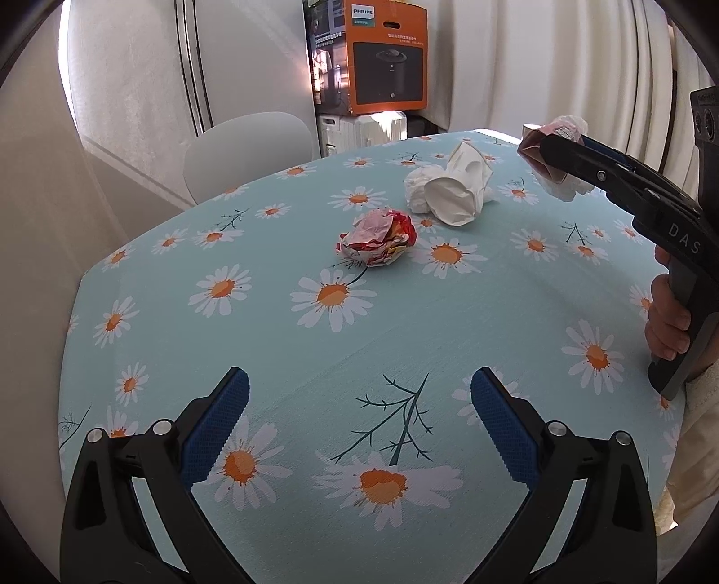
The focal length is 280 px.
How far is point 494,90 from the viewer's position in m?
0.770

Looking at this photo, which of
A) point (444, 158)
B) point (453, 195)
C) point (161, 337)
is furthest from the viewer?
point (444, 158)

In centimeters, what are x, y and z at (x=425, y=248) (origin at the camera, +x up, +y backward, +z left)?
(3.9, -23.9, -5.9)

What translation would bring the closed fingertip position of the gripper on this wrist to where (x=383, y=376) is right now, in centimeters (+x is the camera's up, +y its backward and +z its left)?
(-1.4, -2.5, -1.4)

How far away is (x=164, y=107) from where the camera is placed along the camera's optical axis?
2.125ft

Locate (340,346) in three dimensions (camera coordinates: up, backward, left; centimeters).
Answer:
(-3.4, -17.2, 1.2)

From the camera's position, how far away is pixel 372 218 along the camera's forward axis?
0.202 metres

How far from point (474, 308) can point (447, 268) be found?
45 mm

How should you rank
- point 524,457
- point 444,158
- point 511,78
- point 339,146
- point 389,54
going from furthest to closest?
point 339,146 → point 389,54 → point 511,78 → point 444,158 → point 524,457

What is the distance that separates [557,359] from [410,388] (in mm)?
106

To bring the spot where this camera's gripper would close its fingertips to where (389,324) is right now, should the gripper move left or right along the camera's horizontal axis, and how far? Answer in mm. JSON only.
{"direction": "right", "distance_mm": 20}

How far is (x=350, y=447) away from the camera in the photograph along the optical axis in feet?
0.415

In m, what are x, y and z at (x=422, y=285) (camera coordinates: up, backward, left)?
(0.006, -0.207, -0.048)

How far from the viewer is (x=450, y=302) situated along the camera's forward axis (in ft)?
0.633

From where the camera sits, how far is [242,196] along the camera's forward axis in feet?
1.157

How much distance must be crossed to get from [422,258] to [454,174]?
0.310 ft

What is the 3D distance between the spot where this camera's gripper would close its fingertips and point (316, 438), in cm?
4.8

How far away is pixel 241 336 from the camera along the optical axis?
0.592ft

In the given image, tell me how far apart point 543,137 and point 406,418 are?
172 millimetres

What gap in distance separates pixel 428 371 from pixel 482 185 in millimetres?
194

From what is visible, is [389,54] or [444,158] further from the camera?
[389,54]

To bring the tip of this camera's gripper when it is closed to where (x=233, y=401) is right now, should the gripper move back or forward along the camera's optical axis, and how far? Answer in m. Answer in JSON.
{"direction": "back", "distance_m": 0.036}

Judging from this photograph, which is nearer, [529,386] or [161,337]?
[529,386]

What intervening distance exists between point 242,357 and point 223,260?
0.120 meters

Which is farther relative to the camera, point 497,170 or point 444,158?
point 444,158

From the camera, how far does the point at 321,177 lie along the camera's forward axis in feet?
1.221

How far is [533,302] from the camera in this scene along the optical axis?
186mm
